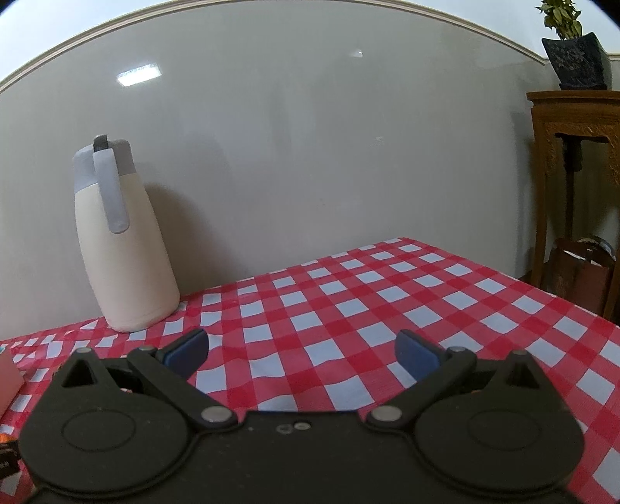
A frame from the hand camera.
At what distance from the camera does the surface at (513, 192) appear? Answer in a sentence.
In camera coordinates, the surface at (513, 192) has a depth of 0.663 m.

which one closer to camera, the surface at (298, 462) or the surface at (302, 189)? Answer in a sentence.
Measured from the camera, the closer of the surface at (298, 462) and the surface at (302, 189) is the surface at (298, 462).

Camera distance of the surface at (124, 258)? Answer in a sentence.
In camera coordinates, the surface at (124, 258) has a depth of 0.323 m.

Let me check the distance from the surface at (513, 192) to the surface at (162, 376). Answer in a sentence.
The surface at (162, 376) lies at a distance from the surface at (513, 192) of about 0.916 m.

